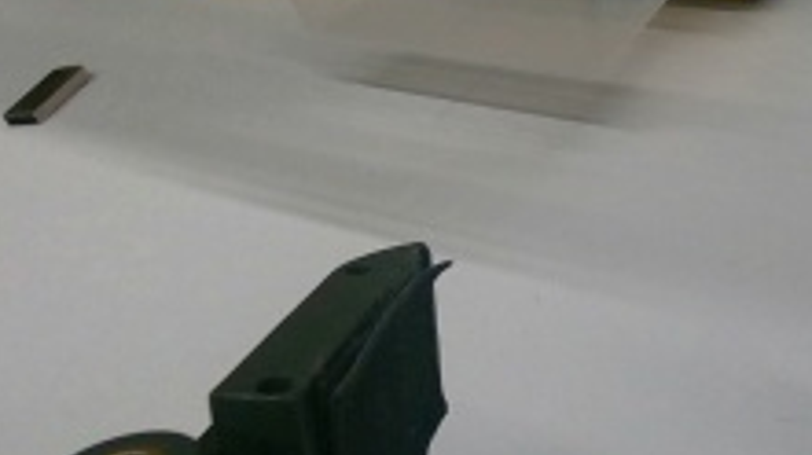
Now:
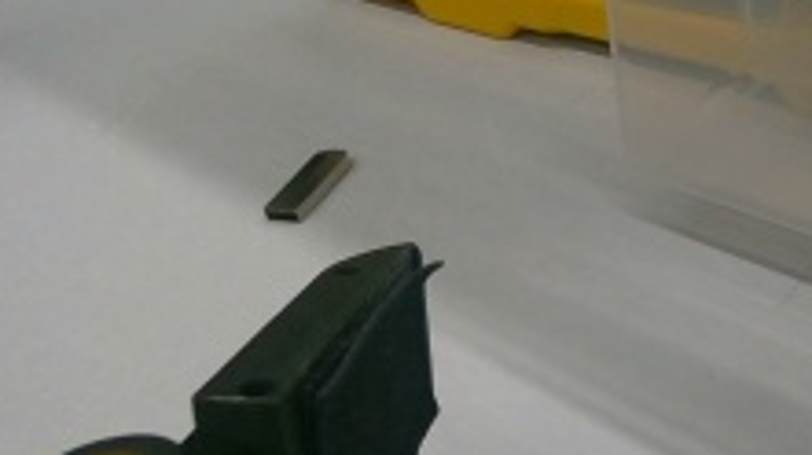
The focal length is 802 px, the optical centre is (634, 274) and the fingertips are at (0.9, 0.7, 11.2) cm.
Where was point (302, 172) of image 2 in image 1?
[40, 85]
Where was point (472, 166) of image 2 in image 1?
[200, 64]
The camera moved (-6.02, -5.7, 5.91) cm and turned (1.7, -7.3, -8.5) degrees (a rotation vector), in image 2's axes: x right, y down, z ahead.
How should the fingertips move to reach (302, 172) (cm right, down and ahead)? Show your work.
In image 1: (40, 85)
Lens distortion: small
With the camera's turn undone = (40, 85) rotated by (-1.7, 7.3, 8.5) degrees = (217, 52)
Parallax in y = 52 - 172 = -120 px
Pixels from centre = 52 - 274 = -222 px
Depth = (focal length · move down - pixels from centre · move ahead) / parallax = (802 · (-5.7) - (-222) · 5.91) / (-120) = (-4571.4 - (-1312.02)) / (-120) = -3259.38 / (-120) = 27.2 cm
Right of the camera = (x - centre x) · depth / focal length = (302 - 634) · 27.2 / 802 = -11.3 cm
Down from the camera = (y - centre y) · depth / focal length = (172 - 274) · 27.2 / 802 = -3.5 cm
From the fingertips = (right, down, depth) - fingertips = (-11.3, -3.5, 27.2) - (0.9, 0.7, 11.2) = (-12.2, -4.2, 16.0) cm
Between the fingers? no
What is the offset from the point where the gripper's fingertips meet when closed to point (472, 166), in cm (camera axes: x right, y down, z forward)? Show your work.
In image 1: (200, 64)
Lens distortion: small
With the camera's turn undone = (200, 64) rotated by (-1.7, 7.3, 8.5) degrees = (358, 49)
Parallax in y = 49 - 166 = -117 px
Pixels from centre = 49 - 274 = -225 px
Depth = (focal length · move down - pixels from centre · move ahead) / parallax = (802 · (-5.7) - (-225) · 5.91) / (-117) = (-4571.4 - (-1329.75)) / (-117) = -3241.65 / (-117) = 27.7 cm
Right of the camera = (x - centre x) · depth / focal length = (472 - 634) · 27.7 / 802 = -5.6 cm
Down from the camera = (y - centre y) · depth / focal length = (166 - 274) · 27.7 / 802 = -3.7 cm
From the fingertips = (right, down, depth) - fingertips = (-5.6, -3.7, 27.7) - (0.9, 0.7, 11.2) = (-6.5, -4.4, 16.5) cm
Between the fingers? no
